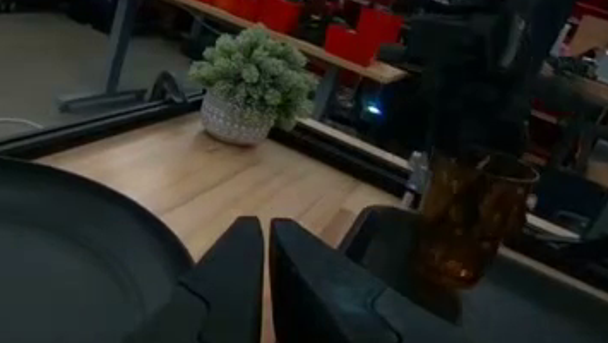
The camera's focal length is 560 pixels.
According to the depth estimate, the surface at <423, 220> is 55 centimeters from the camera.
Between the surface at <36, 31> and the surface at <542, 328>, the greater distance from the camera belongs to the surface at <36, 31>.
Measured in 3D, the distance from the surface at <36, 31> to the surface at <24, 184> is 425 centimeters.
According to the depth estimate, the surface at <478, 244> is 52 centimeters from the camera.
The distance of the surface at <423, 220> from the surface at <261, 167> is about 21 centimeters.
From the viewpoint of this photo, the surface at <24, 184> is 41 centimeters away.
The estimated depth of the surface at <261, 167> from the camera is 67 centimeters.
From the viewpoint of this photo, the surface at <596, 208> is 219 centimeters away.
